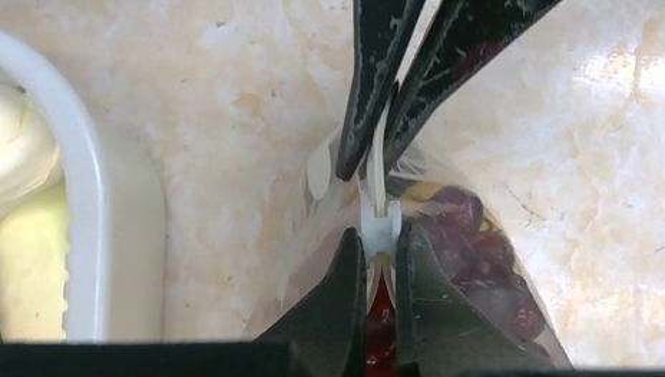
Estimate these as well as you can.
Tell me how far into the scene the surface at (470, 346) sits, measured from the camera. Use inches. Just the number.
3.1

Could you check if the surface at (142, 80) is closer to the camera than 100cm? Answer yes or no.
Yes.

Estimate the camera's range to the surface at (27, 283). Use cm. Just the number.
34.9

